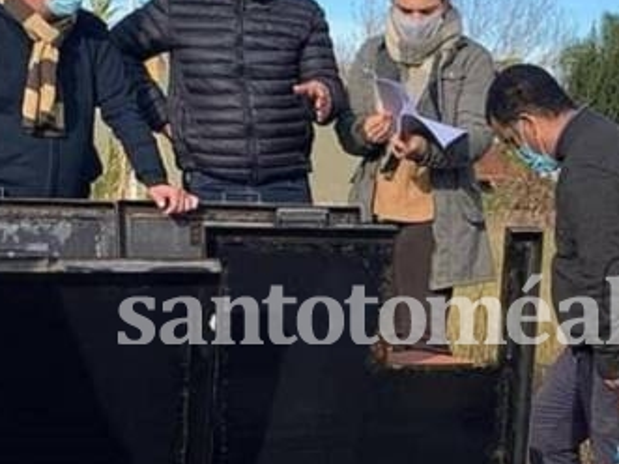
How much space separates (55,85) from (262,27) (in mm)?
675

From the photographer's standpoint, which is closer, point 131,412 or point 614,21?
point 131,412

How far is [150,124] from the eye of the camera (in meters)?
4.80

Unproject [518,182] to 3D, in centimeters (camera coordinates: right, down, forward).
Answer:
(251, -60, 1773)

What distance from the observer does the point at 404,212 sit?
4837mm

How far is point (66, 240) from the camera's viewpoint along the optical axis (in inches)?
162

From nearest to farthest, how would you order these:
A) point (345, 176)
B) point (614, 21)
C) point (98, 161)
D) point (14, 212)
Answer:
point (14, 212), point (98, 161), point (345, 176), point (614, 21)

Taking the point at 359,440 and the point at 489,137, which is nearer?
the point at 359,440

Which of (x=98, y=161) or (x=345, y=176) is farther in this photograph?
(x=345, y=176)

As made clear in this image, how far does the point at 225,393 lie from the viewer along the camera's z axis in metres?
3.39

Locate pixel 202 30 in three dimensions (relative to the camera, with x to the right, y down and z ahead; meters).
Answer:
(-0.33, -0.62, 4.68)

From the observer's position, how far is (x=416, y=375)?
3.54 metres

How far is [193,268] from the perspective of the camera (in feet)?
10.5

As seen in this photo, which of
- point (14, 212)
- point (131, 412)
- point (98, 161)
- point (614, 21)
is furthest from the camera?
point (614, 21)

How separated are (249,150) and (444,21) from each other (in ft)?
2.52

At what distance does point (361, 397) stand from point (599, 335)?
1.07 meters

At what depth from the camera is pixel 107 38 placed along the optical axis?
15.3 feet

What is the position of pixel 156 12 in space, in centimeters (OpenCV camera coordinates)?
(-47, -68, 472)

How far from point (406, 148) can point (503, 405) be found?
4.02 ft

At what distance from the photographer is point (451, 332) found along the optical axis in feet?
15.9

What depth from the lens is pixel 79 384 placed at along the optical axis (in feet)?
10.8

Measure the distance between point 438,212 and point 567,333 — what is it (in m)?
0.63

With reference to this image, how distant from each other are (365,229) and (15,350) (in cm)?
82
